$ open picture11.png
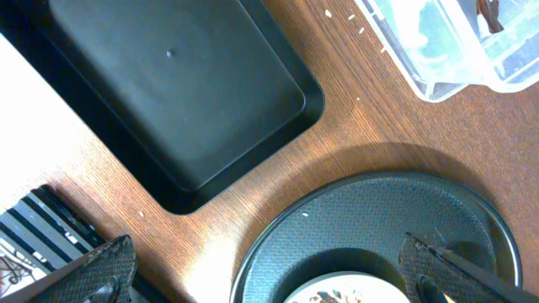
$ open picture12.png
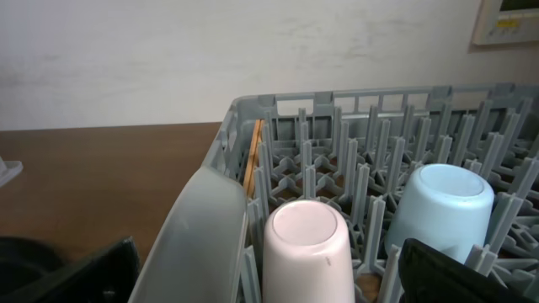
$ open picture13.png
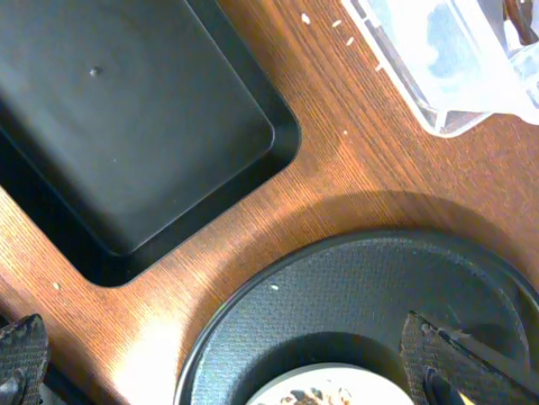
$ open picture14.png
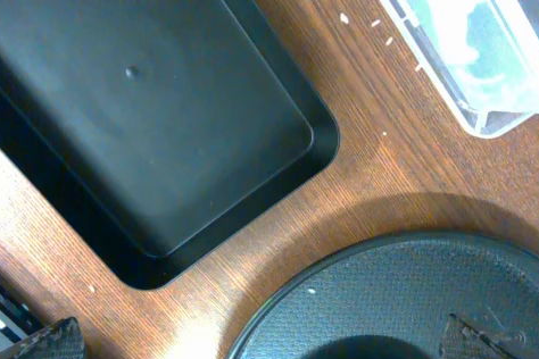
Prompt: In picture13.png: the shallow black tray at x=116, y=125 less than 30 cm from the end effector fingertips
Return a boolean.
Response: true

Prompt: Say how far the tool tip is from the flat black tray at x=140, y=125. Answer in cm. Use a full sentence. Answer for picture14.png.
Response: From the end effector fingertips to the flat black tray at x=140, y=125 it is 23.0 cm.

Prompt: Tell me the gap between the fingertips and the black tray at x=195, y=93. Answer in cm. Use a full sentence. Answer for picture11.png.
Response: The distance separating the black tray at x=195, y=93 from the fingertips is 22.4 cm.

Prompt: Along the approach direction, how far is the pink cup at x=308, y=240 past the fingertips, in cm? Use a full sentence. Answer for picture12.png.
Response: The forward distance from the fingertips along the gripper's axis to the pink cup at x=308, y=240 is 6.6 cm.

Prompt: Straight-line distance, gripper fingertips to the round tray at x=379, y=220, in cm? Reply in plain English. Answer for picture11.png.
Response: Straight-line range from the fingertips to the round tray at x=379, y=220: 27.1 cm.

